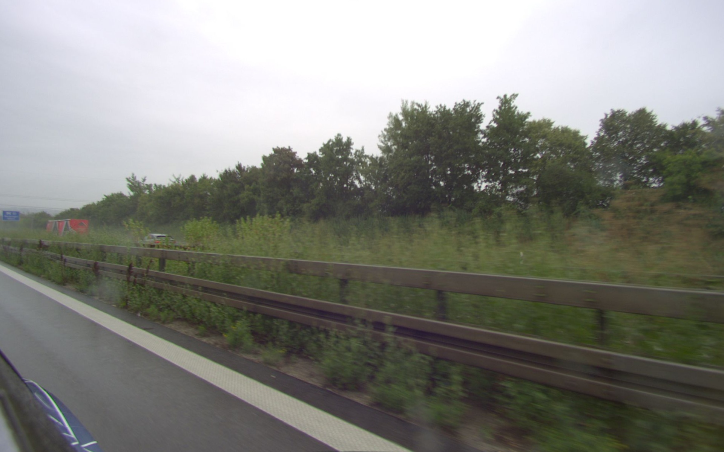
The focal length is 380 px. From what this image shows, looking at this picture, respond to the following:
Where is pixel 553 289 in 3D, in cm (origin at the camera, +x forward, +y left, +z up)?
(282, -148, -48)

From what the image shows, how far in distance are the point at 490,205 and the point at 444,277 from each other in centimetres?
3030

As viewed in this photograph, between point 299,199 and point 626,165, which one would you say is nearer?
point 626,165

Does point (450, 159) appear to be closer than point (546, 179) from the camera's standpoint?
No

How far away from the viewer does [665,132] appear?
25.6 m

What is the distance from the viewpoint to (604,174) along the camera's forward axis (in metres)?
27.7

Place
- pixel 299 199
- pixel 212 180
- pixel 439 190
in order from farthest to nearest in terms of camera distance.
pixel 212 180
pixel 299 199
pixel 439 190

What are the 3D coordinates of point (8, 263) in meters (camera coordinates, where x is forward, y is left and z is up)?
(17.68, 16.33, -1.79)

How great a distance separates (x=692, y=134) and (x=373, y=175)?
24.2 metres

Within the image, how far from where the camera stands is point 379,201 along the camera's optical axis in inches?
1431

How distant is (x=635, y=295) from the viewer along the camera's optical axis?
8.10 feet

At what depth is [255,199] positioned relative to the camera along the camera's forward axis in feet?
166

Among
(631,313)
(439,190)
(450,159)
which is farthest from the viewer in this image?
(439,190)

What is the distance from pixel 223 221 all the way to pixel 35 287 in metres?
50.4

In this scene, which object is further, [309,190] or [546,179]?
[309,190]

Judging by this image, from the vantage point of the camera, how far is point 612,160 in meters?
28.0

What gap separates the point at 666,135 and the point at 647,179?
3070mm

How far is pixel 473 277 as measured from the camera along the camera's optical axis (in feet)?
12.3

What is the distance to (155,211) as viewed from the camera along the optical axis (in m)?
73.6

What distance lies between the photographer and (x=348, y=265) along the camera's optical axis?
4959 millimetres

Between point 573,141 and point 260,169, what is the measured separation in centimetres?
3752

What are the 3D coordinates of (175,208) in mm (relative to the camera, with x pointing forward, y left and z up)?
(67329, 32437, 2929)

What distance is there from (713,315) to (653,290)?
1.00ft
